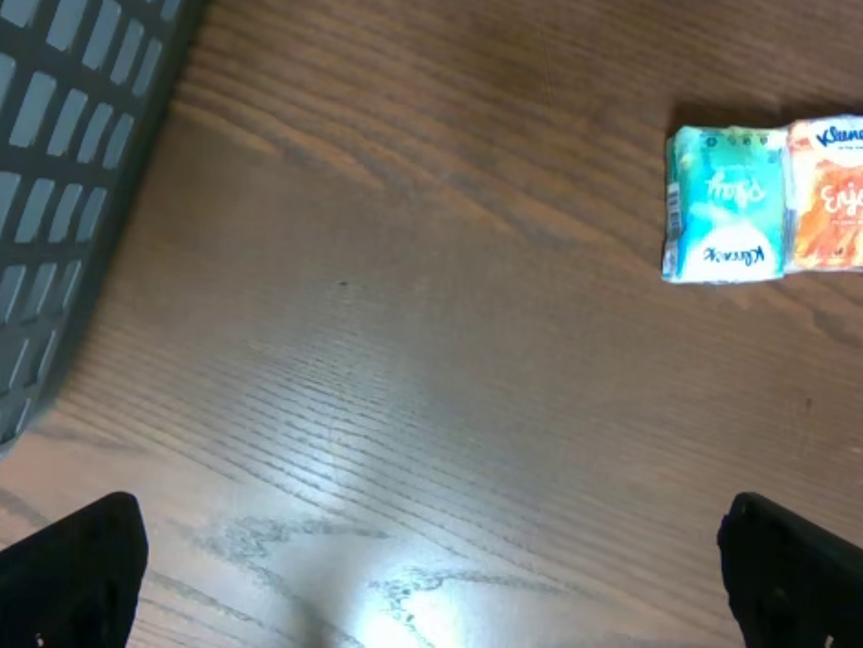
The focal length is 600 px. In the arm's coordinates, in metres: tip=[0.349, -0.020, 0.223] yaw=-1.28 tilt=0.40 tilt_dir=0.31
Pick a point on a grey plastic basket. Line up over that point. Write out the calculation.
Grey plastic basket: pixel (4, 81)
Where the gripper would land: (429, 355)
Offset right in the image ~ -0.133 m
Offset up in the image ~ 0.101 m
Image right, in the arm's axes = (cos(yaw), sin(yaw)) = (cos(-1.28), sin(-1.28)) = (0.287, -0.958)
Image up, in the arm's axes = (-sin(yaw), cos(yaw)) = (0.958, 0.287)
Move = offset right * image right + offset up * image up = -0.133 * (0.287, -0.958) + 0.101 * (0.958, 0.287) = (0.059, 0.156) m
Goal = tip + move = (0.349, -0.020) + (0.059, 0.156) = (0.408, 0.136) m
Distance to move = sqrt(0.059**2 + 0.156**2) = 0.167 m
Lined up to begin with (within 0.02 m)? 0.167 >= 0.02, so no
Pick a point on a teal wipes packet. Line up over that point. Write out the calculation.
Teal wipes packet: pixel (726, 162)
Where the gripper would land: (429, 355)
Offset right in the image ~ 0.140 m
Offset up in the image ~ 0.099 m
Image right, in the arm's axes = (cos(yaw), sin(yaw)) = (cos(-1.28), sin(-1.28)) = (0.287, -0.958)
Image up, in the arm's axes = (-sin(yaw), cos(yaw)) = (0.958, 0.287)
Move = offset right * image right + offset up * image up = 0.140 * (0.287, -0.958) + 0.099 * (0.958, 0.287) = (0.135, -0.106) m
Goal = tip + move = (0.349, -0.020) + (0.135, -0.106) = (0.484, -0.126) m
Distance to move = sqrt(0.135**2 + (-0.106)**2) = 0.172 m
Lined up to begin with (within 0.02 m)? 0.172 >= 0.02, so no
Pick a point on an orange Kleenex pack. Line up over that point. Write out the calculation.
Orange Kleenex pack: pixel (845, 149)
Where the gripper would land: (429, 355)
Offset right in the image ~ 0.197 m
Offset up in the image ~ 0.106 m
Image right, in the arm's axes = (cos(yaw), sin(yaw)) = (cos(-1.28), sin(-1.28)) = (0.287, -0.958)
Image up, in the arm's axes = (-sin(yaw), cos(yaw)) = (0.958, 0.287)
Move = offset right * image right + offset up * image up = 0.197 * (0.287, -0.958) + 0.106 * (0.958, 0.287) = (0.158, -0.158) m
Goal = tip + move = (0.349, -0.020) + (0.158, -0.158) = (0.507, -0.178) m
Distance to move = sqrt(0.158**2 + (-0.158)**2) = 0.223 m
Lined up to begin with (within 0.02 m)? 0.223 >= 0.02, so no
